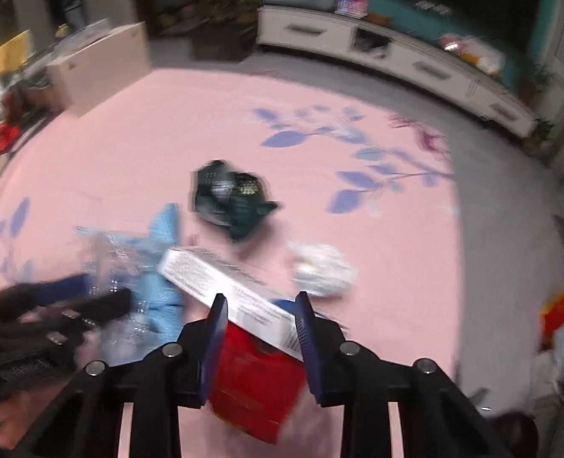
The camera sees the point at (101, 319) at a depth of 0.111 m.
The distance between the lens and the point at (321, 426) is 0.145 m.
Looking through the camera, the point at (120, 256) is about 0.155 m away.
Straight-line distance, the point at (101, 319) to the point at (67, 336): 0.028 m.
Comparing the point at (483, 183) with the point at (67, 336), the nearer to the camera is the point at (67, 336).
When the point at (243, 425) and the point at (344, 215) are compared by distance to the camera, the closer is the point at (243, 425).
